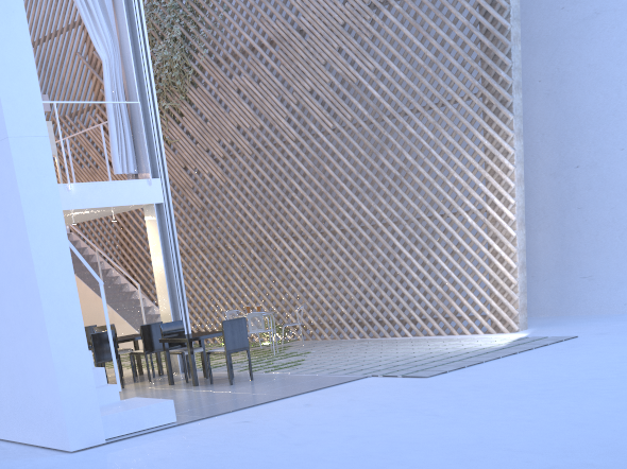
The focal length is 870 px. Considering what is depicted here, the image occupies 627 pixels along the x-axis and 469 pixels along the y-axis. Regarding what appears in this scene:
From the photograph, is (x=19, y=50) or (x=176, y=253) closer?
(x=19, y=50)

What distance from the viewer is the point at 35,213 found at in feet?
13.5

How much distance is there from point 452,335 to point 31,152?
4056mm

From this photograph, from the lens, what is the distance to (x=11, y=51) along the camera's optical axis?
164 inches

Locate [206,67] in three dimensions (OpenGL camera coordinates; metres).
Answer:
(-0.97, 1.40, -8.90)

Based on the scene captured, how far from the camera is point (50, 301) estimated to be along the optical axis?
4.10 m

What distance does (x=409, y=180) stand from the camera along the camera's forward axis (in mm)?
8968

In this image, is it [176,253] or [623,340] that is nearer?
[623,340]

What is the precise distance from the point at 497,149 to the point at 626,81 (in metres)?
1.11

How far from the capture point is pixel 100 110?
9.96 m

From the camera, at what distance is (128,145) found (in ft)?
22.3

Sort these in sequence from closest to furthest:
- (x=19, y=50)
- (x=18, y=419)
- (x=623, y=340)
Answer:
(x=19, y=50) → (x=18, y=419) → (x=623, y=340)

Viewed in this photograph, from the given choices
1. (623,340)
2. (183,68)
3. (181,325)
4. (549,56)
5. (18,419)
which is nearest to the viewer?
(18,419)

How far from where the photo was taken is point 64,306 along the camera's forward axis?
415cm

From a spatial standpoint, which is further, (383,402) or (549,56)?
(549,56)

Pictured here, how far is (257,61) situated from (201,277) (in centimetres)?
206

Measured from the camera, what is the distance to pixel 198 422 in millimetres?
4527

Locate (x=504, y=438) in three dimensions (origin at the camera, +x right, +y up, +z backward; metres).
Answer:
(0.74, -0.76, -3.37)

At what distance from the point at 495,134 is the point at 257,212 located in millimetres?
2453

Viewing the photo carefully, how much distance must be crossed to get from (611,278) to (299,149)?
282cm

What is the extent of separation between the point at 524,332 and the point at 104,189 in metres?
3.23

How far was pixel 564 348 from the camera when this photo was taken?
18.8 feet

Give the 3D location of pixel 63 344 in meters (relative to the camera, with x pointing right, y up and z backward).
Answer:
(-1.16, -0.48, -4.11)
